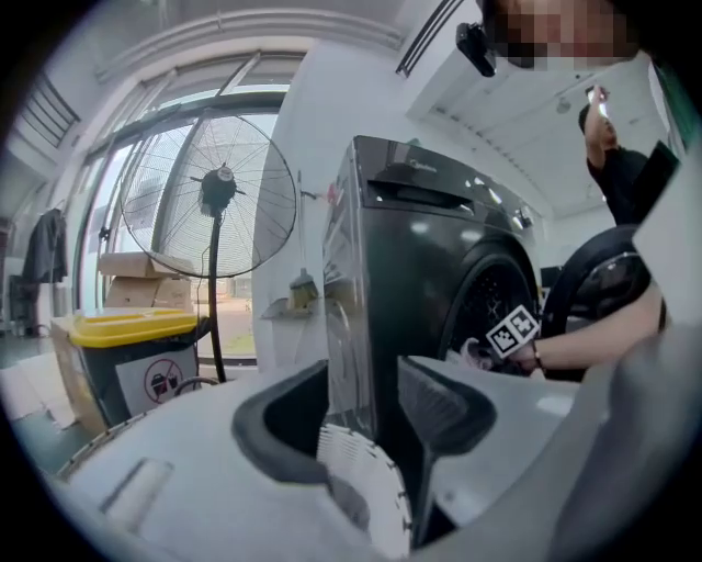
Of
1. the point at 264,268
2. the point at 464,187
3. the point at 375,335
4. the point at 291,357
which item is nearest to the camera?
the point at 375,335

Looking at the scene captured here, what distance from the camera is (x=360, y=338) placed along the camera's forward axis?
8.07 inches

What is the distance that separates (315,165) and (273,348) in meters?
1.092

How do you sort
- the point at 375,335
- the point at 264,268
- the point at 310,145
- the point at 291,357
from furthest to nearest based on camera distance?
1. the point at 310,145
2. the point at 264,268
3. the point at 291,357
4. the point at 375,335

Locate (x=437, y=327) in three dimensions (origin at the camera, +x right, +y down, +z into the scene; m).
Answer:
(0.106, 0.069, 0.208)

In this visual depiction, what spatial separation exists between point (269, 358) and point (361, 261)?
0.869 metres

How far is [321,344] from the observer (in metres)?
0.671

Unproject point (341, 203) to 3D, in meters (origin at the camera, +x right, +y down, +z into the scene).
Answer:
(-0.031, -0.130, 0.278)

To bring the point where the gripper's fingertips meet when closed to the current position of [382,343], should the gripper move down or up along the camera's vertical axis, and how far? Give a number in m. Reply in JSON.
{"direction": "down", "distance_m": 0.025}

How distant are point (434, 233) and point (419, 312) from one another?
0.109m

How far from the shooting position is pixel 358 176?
196mm

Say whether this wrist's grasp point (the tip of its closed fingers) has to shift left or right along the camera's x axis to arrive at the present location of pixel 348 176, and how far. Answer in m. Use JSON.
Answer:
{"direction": "left", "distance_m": 0.025}

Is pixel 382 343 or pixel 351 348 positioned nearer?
pixel 382 343

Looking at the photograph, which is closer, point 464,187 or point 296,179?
point 464,187

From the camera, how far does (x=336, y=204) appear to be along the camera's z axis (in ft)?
1.079

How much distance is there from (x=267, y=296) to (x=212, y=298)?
0.924 ft

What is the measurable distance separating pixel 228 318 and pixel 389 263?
1.318 m

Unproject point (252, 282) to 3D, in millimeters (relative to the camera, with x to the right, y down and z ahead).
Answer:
(-557, 29, 779)

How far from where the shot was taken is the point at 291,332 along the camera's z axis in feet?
2.097

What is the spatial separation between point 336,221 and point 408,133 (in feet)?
5.461

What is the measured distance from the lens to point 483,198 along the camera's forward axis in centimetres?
25.2

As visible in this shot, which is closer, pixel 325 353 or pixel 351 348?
pixel 351 348

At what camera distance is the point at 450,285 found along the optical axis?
0.217m

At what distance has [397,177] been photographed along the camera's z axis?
205mm

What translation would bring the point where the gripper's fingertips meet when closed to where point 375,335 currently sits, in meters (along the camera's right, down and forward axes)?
(0.011, 0.015, 0.077)

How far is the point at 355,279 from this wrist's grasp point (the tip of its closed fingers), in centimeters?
11.3

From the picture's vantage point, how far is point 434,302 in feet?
0.683
